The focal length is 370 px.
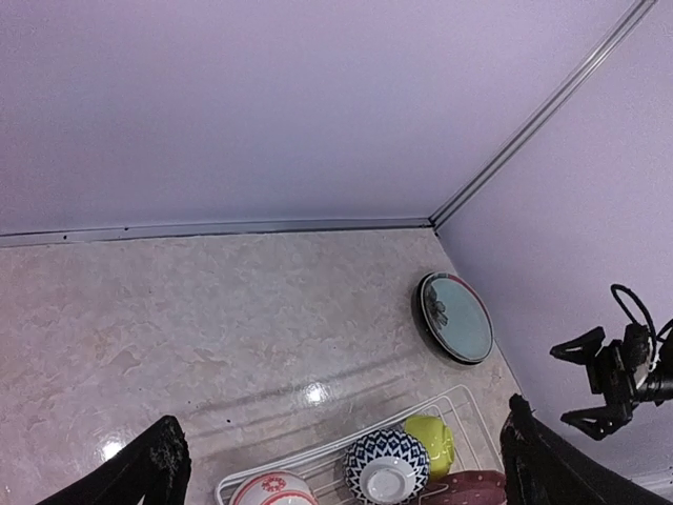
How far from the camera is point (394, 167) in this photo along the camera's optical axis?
29.03 inches

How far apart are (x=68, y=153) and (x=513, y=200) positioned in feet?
3.010

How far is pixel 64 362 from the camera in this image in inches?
14.32

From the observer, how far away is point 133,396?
39.3 cm

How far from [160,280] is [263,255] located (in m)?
0.189

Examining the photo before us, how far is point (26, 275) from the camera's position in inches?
15.29

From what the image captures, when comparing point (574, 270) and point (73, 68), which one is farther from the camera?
point (574, 270)

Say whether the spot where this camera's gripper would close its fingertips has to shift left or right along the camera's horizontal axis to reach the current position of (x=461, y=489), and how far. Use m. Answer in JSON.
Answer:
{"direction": "right", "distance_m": 0.169}

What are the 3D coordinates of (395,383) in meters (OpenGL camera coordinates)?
(0.101, -0.226, -0.614)

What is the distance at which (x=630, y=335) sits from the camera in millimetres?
326

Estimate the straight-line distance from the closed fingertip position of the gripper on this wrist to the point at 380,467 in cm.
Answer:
36.8

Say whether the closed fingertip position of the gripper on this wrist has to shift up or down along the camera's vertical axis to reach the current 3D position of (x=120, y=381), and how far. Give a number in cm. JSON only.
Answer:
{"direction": "down", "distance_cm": 11.0}

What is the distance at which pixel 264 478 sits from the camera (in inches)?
13.96

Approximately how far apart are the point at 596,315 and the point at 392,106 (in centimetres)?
64.3

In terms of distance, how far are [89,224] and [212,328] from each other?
0.262 metres

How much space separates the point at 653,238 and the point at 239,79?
83.3 cm

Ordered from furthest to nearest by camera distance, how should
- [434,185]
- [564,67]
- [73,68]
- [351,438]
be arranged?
[434,185], [564,67], [351,438], [73,68]

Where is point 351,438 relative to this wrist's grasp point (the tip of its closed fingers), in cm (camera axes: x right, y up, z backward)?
(2.0, -22.6, -41.6)

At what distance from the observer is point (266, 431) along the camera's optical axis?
1.498 feet

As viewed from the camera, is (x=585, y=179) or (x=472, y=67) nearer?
(x=472, y=67)

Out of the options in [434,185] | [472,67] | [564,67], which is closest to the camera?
[472,67]

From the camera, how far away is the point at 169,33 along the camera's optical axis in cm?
32.5

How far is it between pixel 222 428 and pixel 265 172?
395mm

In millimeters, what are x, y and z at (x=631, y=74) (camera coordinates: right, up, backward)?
(655, 399, -577)

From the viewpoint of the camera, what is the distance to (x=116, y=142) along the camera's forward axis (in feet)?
1.336

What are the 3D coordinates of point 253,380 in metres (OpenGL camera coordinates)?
(-0.118, -0.179, -0.494)
